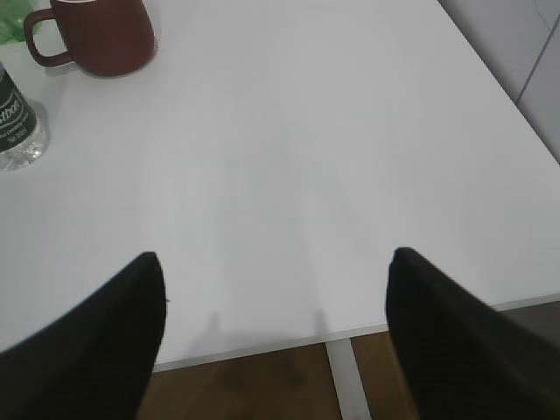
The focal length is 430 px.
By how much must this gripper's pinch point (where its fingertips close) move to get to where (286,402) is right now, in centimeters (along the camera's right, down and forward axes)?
(0.4, 9.1, 11.9)

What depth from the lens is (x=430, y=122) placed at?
0.35m

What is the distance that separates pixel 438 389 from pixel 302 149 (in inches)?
10.47

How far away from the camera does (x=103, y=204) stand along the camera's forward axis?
0.32 m

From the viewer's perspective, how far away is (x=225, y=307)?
0.882 ft

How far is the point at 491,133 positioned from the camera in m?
0.34

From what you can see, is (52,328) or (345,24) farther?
(345,24)

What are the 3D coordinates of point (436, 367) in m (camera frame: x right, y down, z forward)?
(0.032, 0.036, 0.090)

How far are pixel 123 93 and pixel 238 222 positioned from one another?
0.18 m

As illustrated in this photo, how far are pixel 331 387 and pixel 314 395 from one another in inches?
0.40

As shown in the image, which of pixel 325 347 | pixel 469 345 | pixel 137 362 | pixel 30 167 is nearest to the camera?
pixel 469 345

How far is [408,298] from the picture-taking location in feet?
0.34

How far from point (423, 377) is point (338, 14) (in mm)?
421

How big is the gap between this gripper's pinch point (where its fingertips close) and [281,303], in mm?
154

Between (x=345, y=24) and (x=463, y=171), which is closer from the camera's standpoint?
(x=463, y=171)

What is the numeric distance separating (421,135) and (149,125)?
0.23 m

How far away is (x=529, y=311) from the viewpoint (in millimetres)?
259

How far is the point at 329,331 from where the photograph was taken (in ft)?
0.84

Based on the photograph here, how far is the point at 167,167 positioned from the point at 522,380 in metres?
0.31

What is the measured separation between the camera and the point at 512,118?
0.35 meters

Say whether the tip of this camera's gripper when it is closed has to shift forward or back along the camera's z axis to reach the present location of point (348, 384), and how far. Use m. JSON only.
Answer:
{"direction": "forward", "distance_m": 0.123}

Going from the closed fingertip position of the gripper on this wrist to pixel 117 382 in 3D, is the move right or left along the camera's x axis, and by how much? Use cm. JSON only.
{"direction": "left", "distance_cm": 3.3}

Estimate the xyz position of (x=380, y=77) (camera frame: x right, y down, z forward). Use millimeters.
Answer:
(88, -105, 388)

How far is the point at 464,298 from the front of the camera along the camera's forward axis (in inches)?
3.54

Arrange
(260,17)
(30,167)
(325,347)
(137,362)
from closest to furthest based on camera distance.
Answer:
(137,362) < (325,347) < (30,167) < (260,17)

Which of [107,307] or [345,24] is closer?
[107,307]

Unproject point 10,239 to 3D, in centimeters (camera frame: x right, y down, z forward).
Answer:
(-19.2, 3.2, 30.7)
